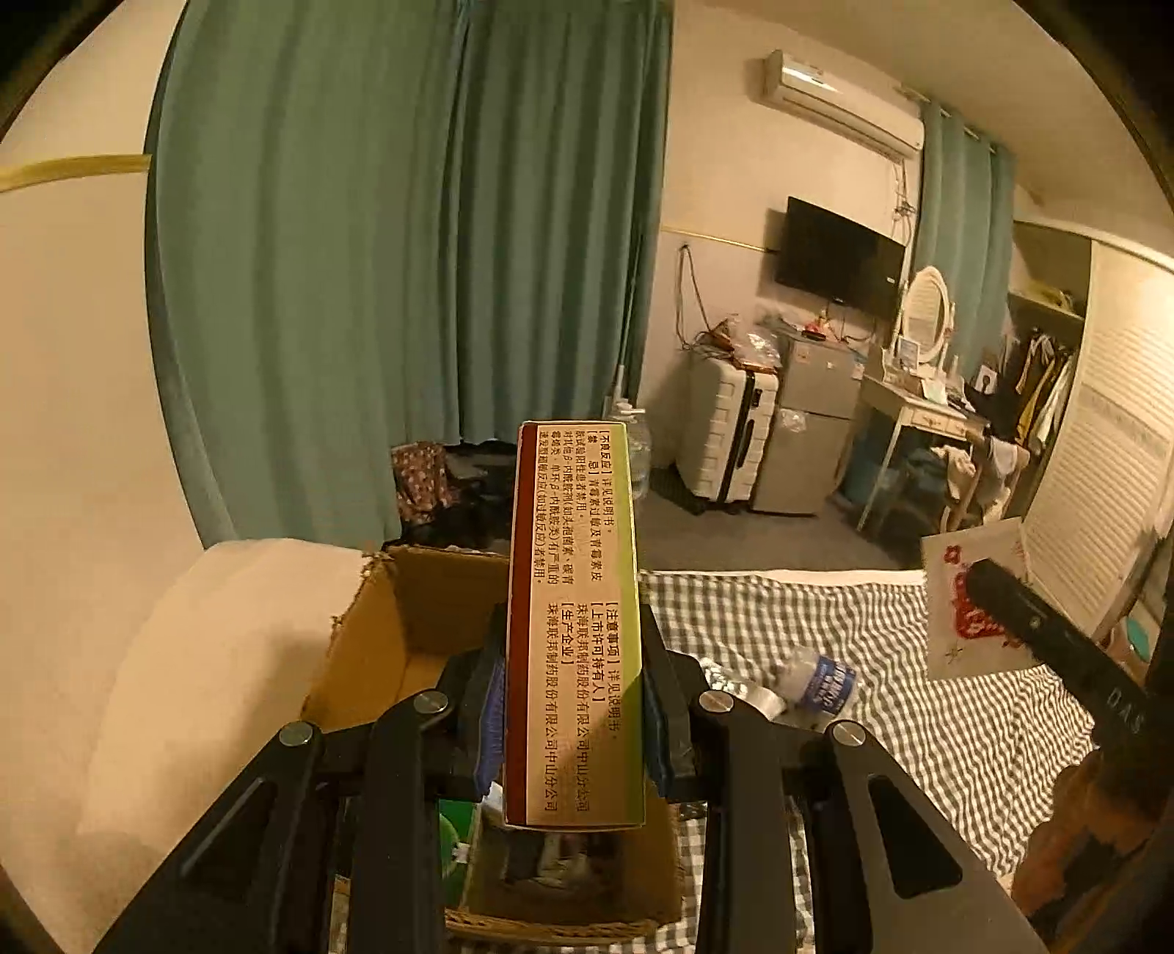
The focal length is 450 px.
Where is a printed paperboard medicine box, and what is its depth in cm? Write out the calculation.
Position in the image: (574, 624)
Endpoints: (508, 627), (640, 627)
Size in the image = 640 − 508 = 132 px
True size ≈ 2.9 cm
Depth = focal length × true size / size in the image = 450 × 2.9 / 132 = 9.9 cm
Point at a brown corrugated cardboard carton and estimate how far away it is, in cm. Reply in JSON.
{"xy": [412, 624], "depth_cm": 39.4}
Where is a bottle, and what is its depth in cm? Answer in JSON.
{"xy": [819, 678], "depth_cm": 37.5}
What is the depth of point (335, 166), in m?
0.70
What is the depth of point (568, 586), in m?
0.10
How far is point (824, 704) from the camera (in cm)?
36.9
